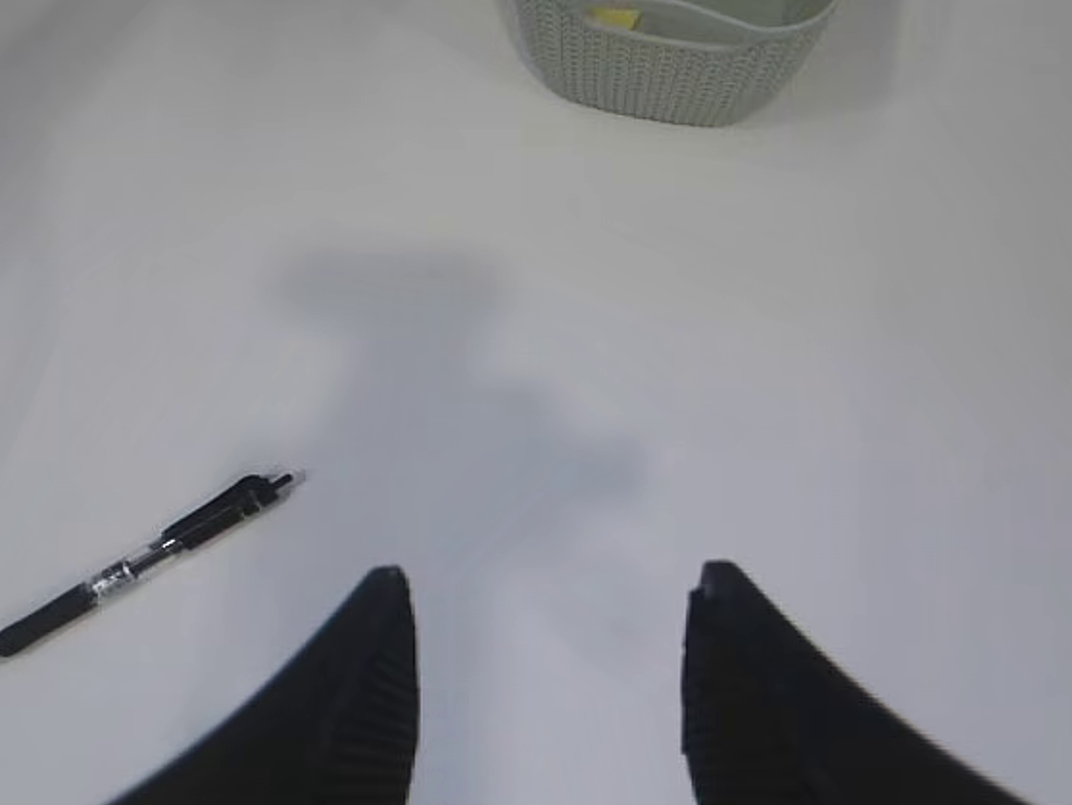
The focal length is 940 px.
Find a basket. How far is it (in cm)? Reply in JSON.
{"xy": [719, 37], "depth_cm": 40.4}
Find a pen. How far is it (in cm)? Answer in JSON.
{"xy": [254, 492], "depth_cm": 41.0}
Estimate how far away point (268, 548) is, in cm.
41.2
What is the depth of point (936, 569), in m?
0.415
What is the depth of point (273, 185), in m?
0.469
